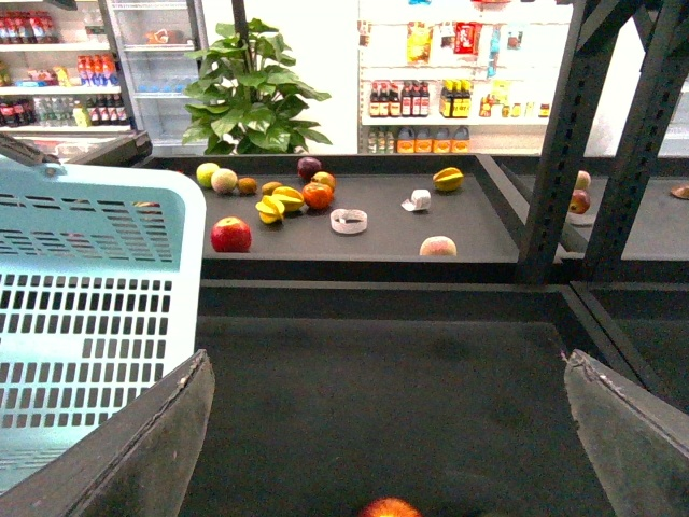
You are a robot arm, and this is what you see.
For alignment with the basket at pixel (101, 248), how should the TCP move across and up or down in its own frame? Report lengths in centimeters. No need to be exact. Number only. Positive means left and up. (+27, -14)
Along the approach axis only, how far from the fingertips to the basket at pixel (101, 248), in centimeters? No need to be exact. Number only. 32
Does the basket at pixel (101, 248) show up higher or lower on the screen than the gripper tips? higher
